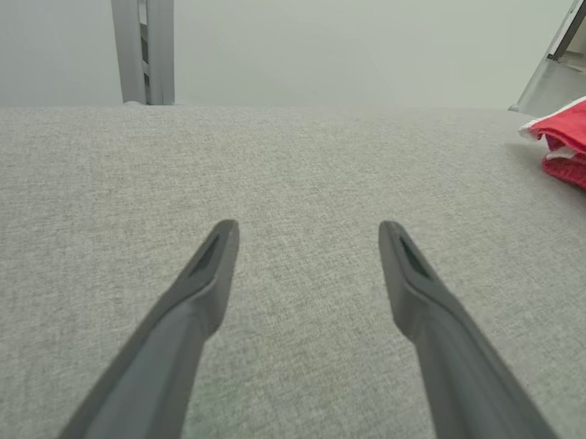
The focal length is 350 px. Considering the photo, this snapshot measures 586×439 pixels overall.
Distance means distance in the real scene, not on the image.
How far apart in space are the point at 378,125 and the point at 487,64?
690mm

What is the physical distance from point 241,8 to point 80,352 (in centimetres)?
54.4

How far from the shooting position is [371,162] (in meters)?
0.25

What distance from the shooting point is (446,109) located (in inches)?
16.33

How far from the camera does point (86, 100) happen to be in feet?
1.66

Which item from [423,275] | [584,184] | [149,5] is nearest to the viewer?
[423,275]

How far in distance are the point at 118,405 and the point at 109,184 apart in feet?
0.48

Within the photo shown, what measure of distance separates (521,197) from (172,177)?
9.61 inches

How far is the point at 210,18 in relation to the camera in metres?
0.51

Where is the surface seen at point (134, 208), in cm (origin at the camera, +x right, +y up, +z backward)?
(-7.6, 0.6, -16.8)

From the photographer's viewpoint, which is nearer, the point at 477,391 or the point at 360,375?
the point at 477,391

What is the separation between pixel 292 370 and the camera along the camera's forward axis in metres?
0.12

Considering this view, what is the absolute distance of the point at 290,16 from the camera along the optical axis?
0.55 metres

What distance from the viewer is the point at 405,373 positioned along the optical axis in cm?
12.8

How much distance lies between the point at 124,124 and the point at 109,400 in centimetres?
22.5

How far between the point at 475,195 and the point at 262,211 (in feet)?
0.51

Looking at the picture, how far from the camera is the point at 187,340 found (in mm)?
72

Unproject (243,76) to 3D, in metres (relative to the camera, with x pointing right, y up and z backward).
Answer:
(-0.084, 0.246, -0.589)

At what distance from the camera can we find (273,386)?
116 mm

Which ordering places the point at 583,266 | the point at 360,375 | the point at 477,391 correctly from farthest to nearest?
the point at 583,266
the point at 360,375
the point at 477,391

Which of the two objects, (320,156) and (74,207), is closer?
(74,207)

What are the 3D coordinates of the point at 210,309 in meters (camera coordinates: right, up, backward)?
(-0.019, -0.021, -0.081)

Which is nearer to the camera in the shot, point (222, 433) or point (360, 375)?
point (222, 433)
